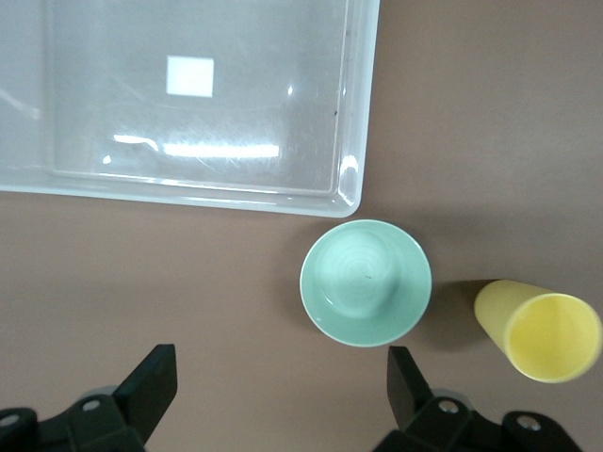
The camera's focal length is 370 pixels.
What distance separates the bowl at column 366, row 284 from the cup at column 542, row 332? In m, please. 0.165
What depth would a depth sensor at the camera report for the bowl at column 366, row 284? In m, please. 0.374
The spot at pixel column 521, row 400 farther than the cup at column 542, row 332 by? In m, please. 0.051
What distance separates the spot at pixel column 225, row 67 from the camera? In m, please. 0.351
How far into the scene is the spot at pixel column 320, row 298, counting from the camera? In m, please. 0.368
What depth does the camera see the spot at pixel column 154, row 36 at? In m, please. 0.349
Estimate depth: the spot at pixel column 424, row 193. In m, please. 0.362
